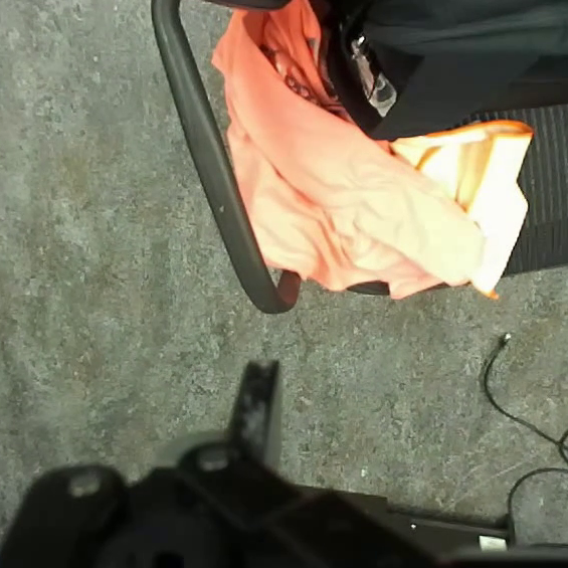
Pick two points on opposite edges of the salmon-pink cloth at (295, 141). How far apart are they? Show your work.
True size ≈ 39.4 cm
Opposite edges: (220, 41), (409, 293)
Size in pixels = √((409 − 220)² + (293 − 41)²) = 315 px
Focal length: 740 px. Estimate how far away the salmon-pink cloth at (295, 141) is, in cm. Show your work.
Distance = focal length × true size / size in pixels = 740 × 39.4 / 315 = 92.6 cm
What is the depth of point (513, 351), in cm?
162.6
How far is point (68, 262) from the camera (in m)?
1.578
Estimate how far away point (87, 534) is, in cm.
9.8
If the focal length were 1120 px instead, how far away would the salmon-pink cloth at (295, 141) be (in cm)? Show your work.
Distance = focal length × true size / size in pixels = 1120 × 39.4 / 315 = 140.1 cm
